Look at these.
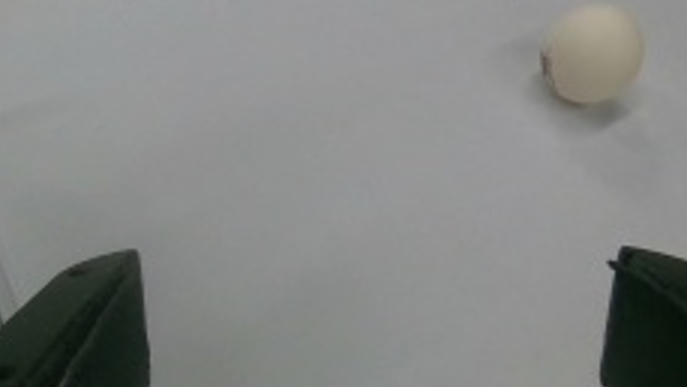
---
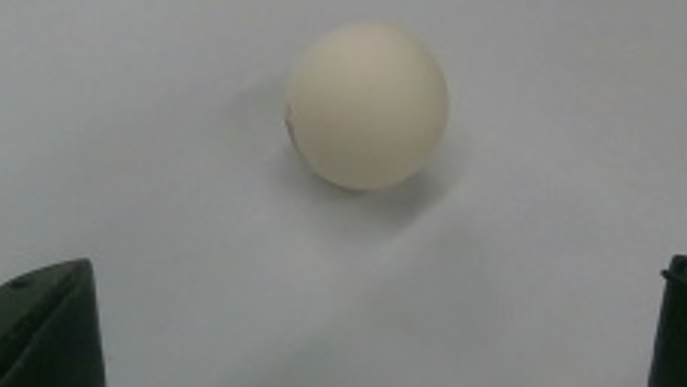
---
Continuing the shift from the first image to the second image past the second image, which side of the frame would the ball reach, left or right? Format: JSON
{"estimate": "left"}
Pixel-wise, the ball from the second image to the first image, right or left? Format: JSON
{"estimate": "right"}
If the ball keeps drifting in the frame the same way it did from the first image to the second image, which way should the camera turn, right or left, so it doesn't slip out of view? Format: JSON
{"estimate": "left"}
